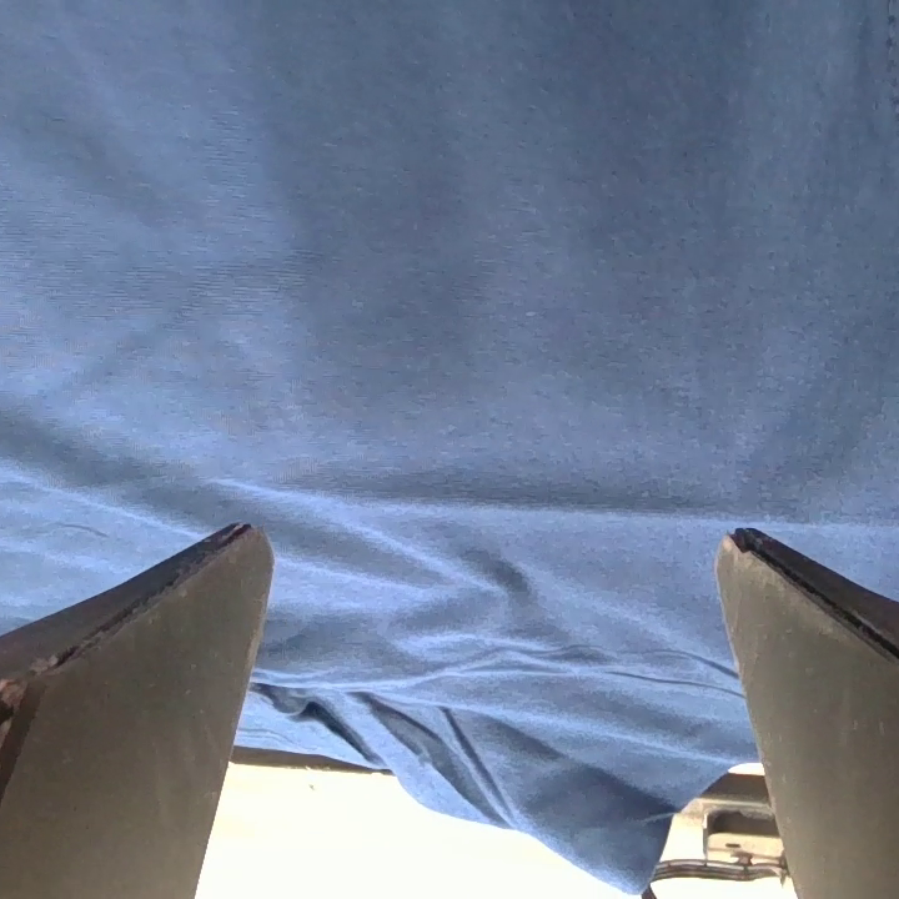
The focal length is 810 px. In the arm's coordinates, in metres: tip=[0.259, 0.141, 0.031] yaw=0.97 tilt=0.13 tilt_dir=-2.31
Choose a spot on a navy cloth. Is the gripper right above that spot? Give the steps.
Navy cloth: pixel (455, 281)
Where the gripper would land: (501, 460)
Gap right in the image ≈ -0.007 m
Gap up in the image ≈ 0.045 m
Image right, in the arm's axes = (cos(yaw), sin(yaw)) = (cos(0.97), sin(0.97)) = (0.565, 0.825)
Image up, in the arm's axes = (-sin(yaw), cos(yaw)) = (-0.825, 0.565)
Move = gap right × image right + gap up × image up = -0.007 × (0.565, 0.825) + 0.045 × (-0.825, 0.565) = (-0.041, 0.020) m
Goal = tip + move = (0.259, 0.141) + (-0.041, 0.020) = (0.218, 0.161) m
Length of the move = √((-0.041)² + 0.020²) = 0.046 m
Lined up (within 0.02 m)? 0.046 ≥ 0.02, so no
